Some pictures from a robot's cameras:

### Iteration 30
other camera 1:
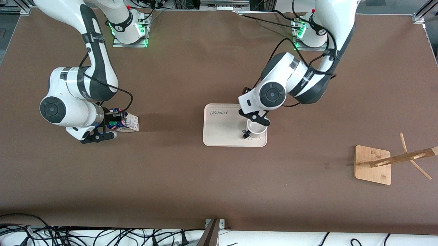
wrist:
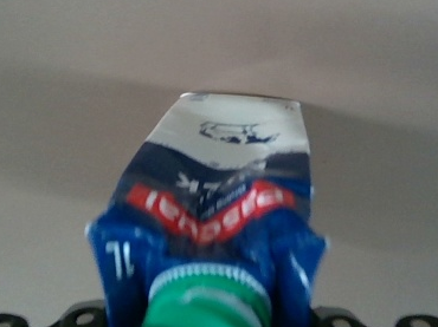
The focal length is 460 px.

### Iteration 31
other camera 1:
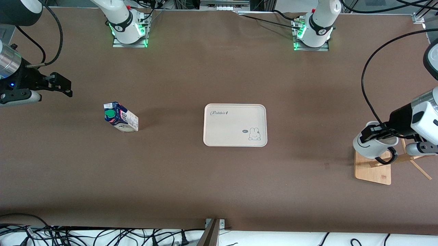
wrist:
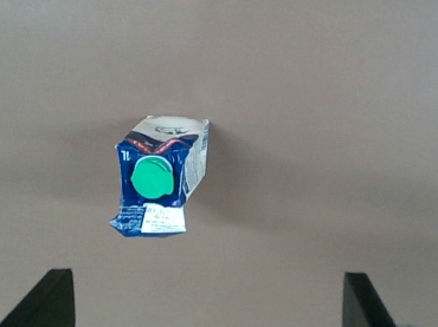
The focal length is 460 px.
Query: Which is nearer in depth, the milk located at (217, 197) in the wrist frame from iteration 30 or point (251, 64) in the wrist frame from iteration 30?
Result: The milk located at (217, 197) in the wrist frame from iteration 30
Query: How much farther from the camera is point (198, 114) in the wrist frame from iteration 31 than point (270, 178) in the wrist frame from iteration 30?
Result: 35.3 centimetres
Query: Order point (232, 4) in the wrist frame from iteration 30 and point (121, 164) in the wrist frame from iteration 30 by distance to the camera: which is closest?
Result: Point (232, 4) in the wrist frame from iteration 30
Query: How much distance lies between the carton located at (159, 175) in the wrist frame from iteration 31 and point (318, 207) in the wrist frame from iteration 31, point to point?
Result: 27.4 centimetres
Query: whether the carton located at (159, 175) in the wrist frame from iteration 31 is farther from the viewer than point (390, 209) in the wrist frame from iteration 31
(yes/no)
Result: No
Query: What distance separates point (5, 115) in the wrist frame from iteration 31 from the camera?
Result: 56.4 centimetres
